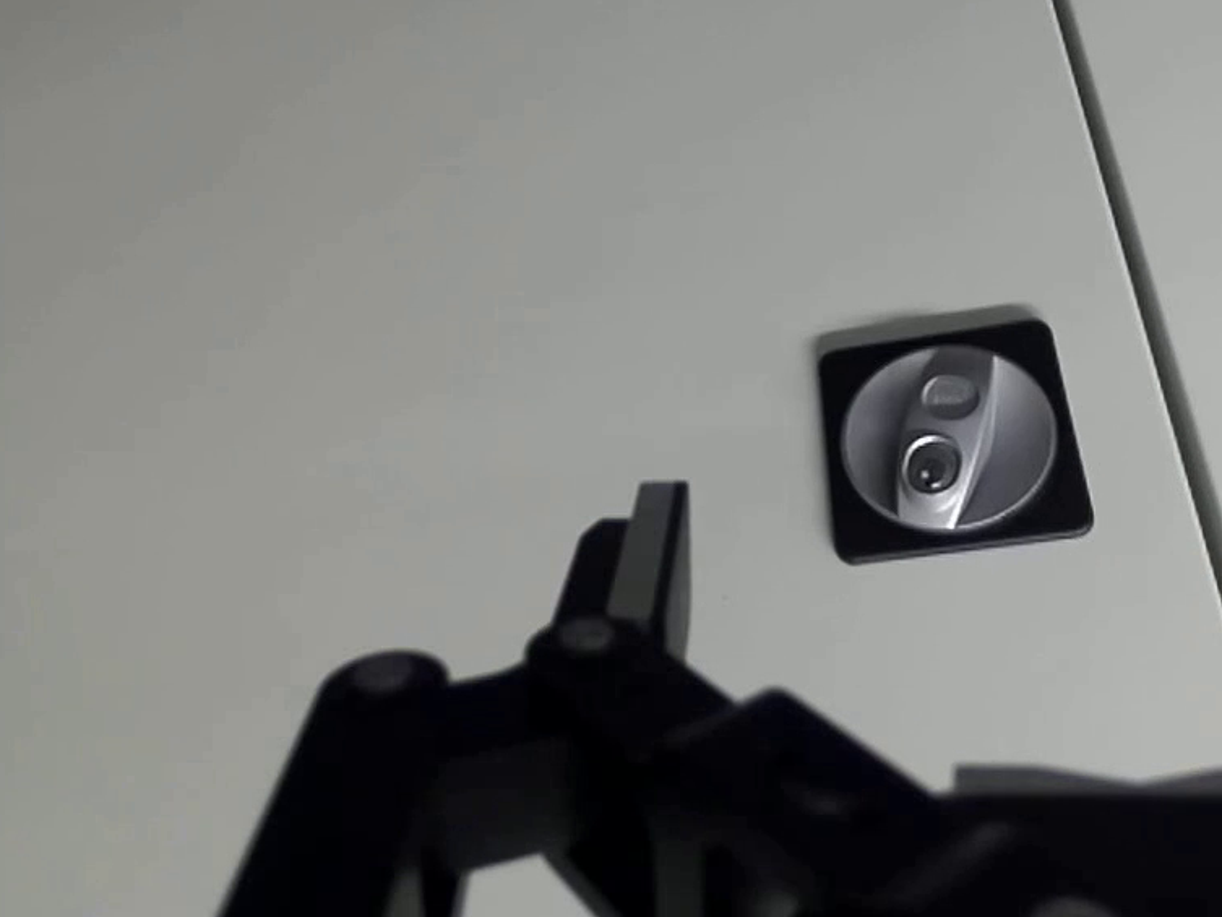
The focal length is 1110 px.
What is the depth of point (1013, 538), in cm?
36.8
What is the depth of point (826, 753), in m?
0.092
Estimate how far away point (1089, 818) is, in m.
0.086
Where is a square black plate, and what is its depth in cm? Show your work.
Location: (873, 538)
Endpoints: (824, 456), (1072, 425)
Apparent size = sqrt((1072 - 824)^2 + (456 - 425)^2) = 250 px
Real size ≈ 8.7 cm
Distance = focal length * real size / apparent size = 1110 * 8.7 / 250 = 38.6 cm
